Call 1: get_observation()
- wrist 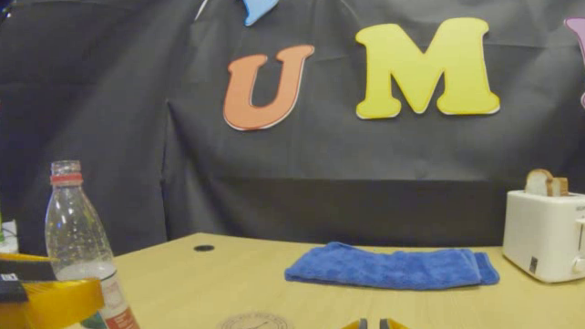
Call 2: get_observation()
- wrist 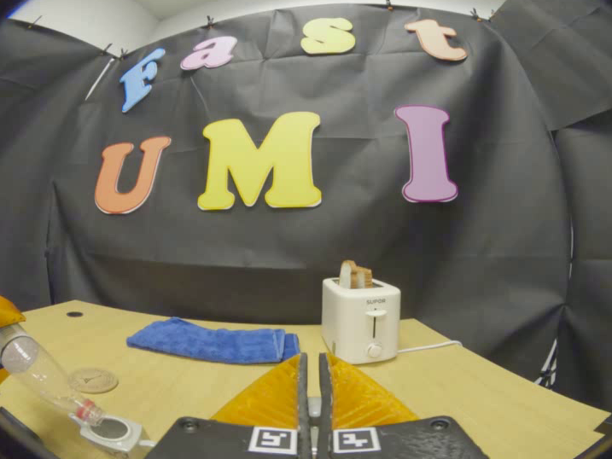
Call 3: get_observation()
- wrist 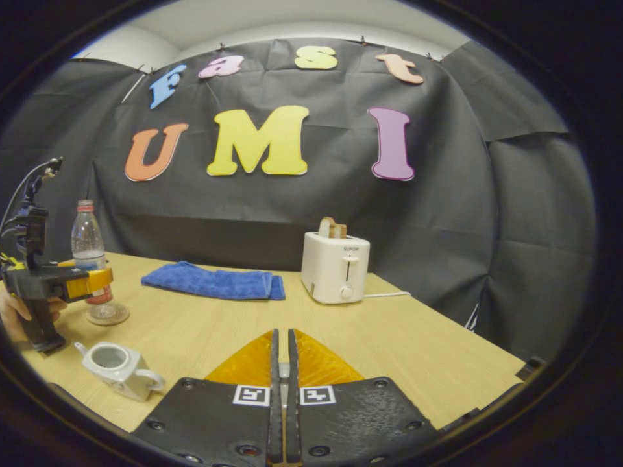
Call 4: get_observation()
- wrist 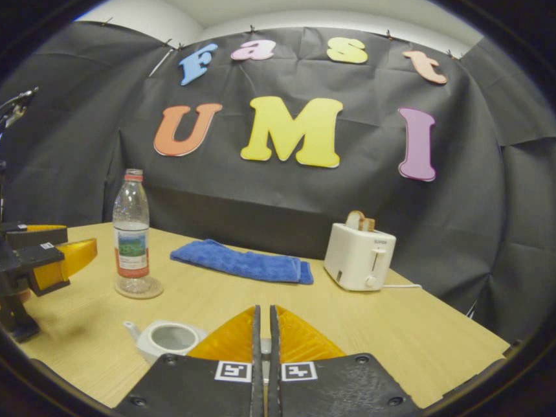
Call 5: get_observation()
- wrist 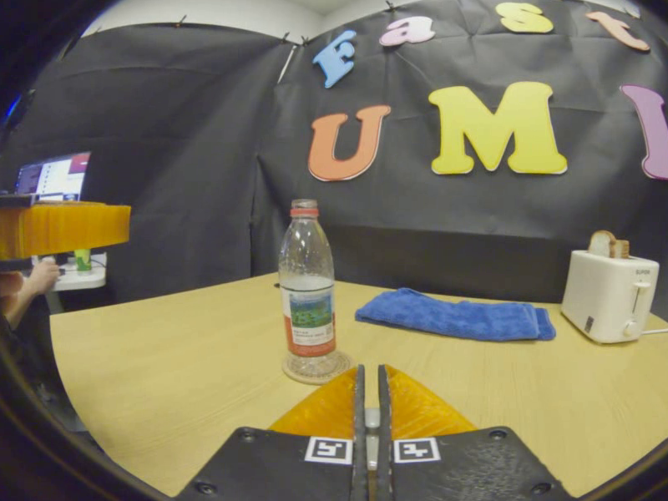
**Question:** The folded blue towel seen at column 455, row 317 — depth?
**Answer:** Approx. 17.9 inches

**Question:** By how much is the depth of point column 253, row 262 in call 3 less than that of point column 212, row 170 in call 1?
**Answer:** 10.7 inches

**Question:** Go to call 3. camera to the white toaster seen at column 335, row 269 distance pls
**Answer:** Approx. 18.1 inches

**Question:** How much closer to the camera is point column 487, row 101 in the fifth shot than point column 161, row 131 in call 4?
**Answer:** 10.9 inches

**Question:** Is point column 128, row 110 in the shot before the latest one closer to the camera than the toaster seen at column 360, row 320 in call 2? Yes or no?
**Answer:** No

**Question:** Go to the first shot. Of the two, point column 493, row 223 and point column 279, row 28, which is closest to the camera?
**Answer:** Point column 493, row 223

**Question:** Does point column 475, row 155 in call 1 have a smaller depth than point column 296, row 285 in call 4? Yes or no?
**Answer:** No

